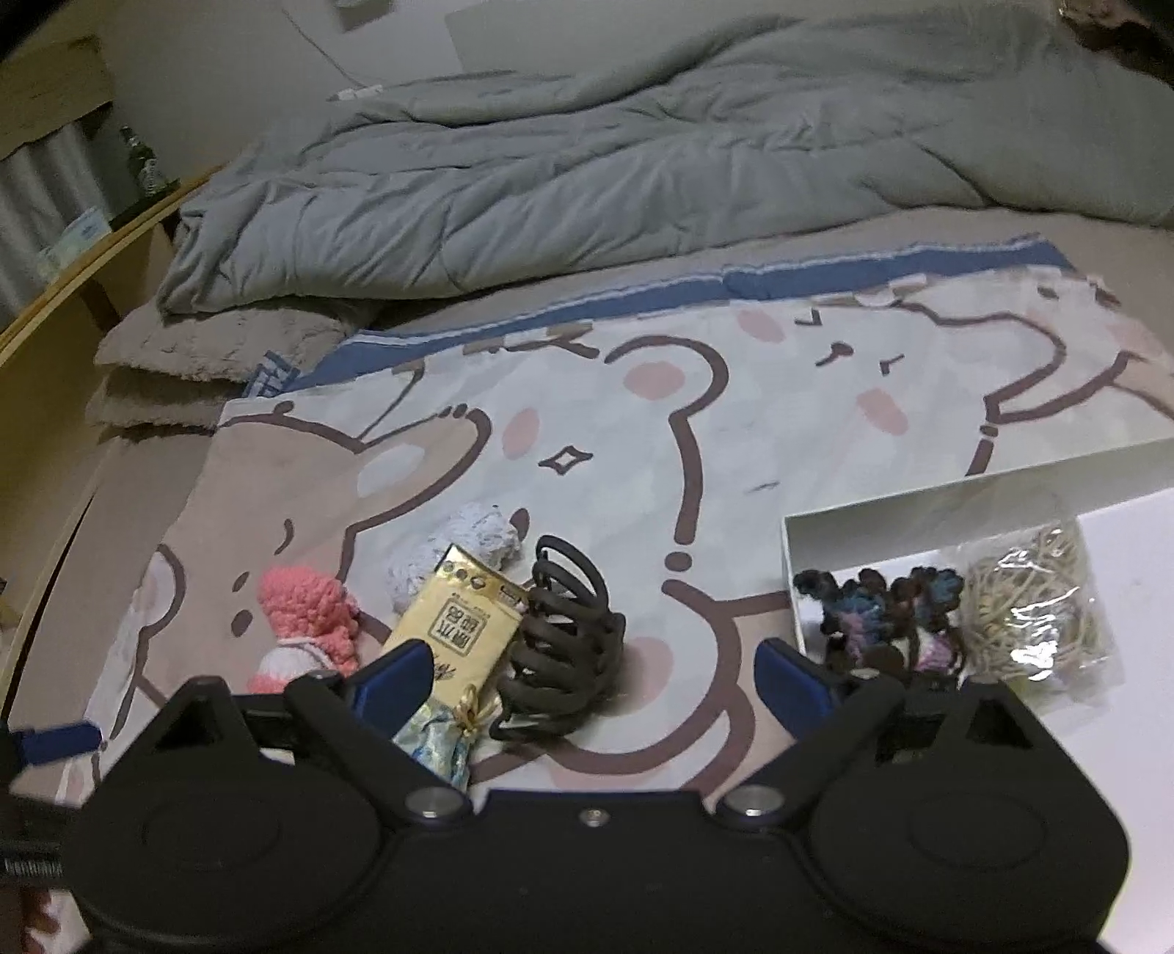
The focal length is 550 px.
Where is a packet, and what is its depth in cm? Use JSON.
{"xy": [457, 628], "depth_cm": 26.6}
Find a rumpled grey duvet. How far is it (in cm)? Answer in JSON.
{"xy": [622, 162], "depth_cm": 56.2}
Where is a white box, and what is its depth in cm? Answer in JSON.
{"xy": [955, 505], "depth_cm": 23.3}
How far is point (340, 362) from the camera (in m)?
0.518
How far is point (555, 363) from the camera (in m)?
0.437
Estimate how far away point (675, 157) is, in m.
0.549
